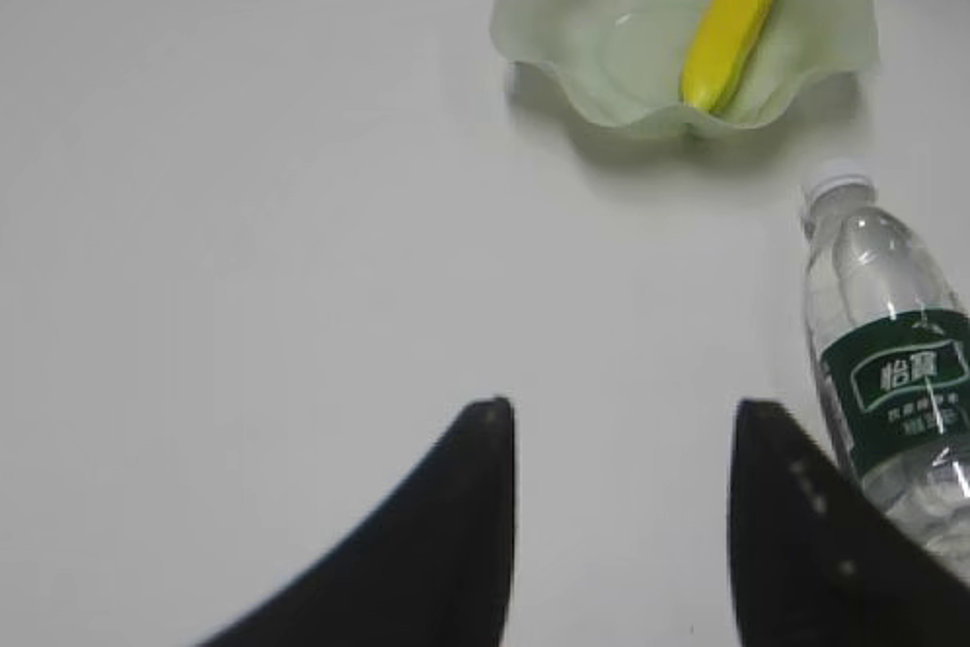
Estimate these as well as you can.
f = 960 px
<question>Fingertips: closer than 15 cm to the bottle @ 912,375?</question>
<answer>No</answer>
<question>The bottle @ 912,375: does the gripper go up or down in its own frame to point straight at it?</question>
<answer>Down</answer>
